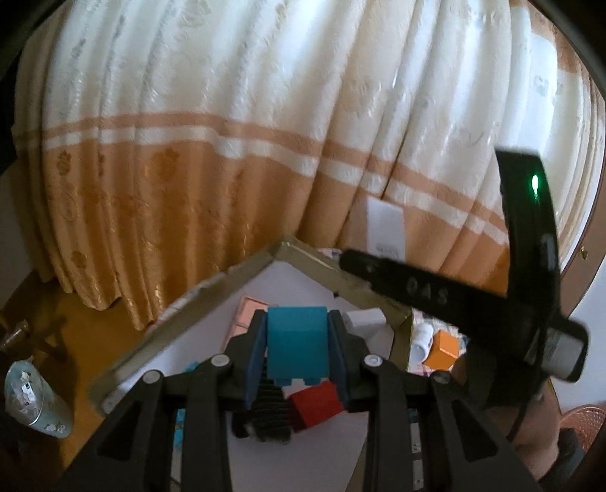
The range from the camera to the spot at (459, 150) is 31.9 centimeters.
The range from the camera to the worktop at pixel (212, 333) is 20.4 centimeters.
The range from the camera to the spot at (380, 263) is 10.3 centimeters.
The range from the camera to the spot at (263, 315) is 11.2 centimeters.
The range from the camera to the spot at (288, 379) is 10.7 centimeters.
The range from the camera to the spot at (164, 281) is 56.3 centimeters.
